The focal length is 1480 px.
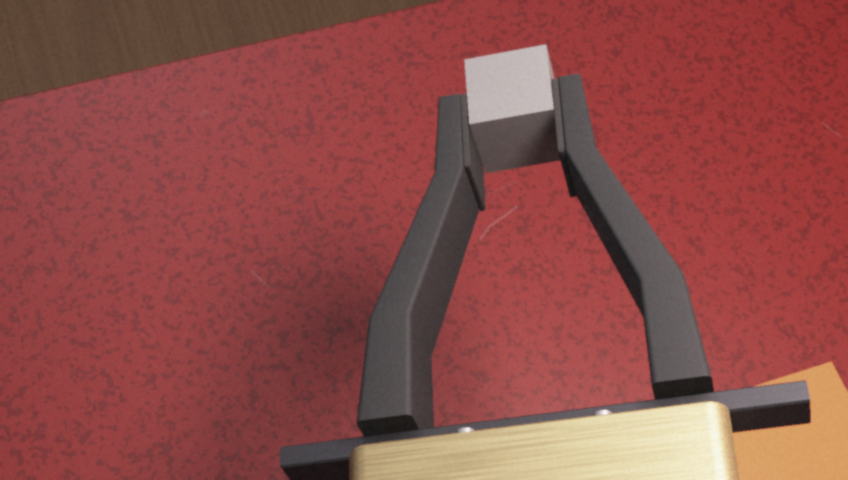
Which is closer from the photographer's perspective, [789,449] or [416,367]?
[416,367]

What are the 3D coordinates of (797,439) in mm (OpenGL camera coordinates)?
(137, -73, -542)

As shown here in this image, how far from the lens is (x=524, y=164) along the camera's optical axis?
0.43m

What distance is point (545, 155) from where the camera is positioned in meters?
0.43

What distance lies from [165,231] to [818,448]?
26.1cm

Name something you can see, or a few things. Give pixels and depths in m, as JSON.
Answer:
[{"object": "block", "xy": [512, 108], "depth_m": 0.413}]

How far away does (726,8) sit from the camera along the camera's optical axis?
64.8cm

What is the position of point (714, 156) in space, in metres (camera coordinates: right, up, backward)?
(0.120, 0.034, -0.609)

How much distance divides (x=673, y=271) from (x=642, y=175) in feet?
0.77

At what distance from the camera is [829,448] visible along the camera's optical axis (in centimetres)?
54.1

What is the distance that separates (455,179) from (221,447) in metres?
0.18

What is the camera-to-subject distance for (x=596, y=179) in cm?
39.4

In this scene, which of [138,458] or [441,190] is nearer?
[441,190]

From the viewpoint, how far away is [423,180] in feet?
1.95

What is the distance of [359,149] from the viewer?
601mm

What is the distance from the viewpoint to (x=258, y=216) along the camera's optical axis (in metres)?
0.58

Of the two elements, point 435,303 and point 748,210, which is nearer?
point 435,303

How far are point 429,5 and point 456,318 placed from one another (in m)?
0.15
